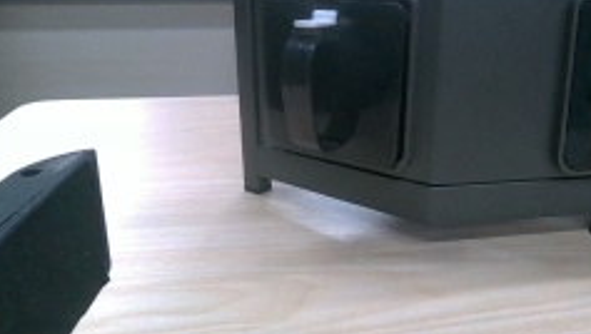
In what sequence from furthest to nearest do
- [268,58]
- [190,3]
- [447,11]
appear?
[190,3], [268,58], [447,11]

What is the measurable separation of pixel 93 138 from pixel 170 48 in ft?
4.149

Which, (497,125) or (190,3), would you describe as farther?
(190,3)

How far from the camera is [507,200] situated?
224 mm

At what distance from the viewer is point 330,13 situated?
21.2 centimetres

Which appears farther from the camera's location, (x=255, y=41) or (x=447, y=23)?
(x=255, y=41)

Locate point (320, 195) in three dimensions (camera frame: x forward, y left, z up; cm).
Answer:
(27.9, -1.3, -1.4)

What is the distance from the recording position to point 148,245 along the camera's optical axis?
229 millimetres

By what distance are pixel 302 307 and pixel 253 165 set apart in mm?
102

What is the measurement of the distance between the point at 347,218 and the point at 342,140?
0.048 meters

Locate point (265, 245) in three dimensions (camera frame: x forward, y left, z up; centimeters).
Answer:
(22.9, 1.2, -3.2)

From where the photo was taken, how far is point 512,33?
0.653 feet

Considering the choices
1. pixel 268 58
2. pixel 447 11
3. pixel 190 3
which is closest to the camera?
pixel 447 11

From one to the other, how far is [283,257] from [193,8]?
56.72 inches

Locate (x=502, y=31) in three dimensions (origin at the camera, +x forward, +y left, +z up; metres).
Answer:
(0.198, -0.078, 0.051)

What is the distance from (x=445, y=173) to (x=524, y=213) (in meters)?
0.044

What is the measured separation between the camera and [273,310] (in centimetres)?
18.6

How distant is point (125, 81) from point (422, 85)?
1.511 meters

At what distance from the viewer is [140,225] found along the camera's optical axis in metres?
0.246

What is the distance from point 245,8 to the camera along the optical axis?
247 mm

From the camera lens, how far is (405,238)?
0.236m

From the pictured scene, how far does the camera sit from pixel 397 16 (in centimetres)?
19.8
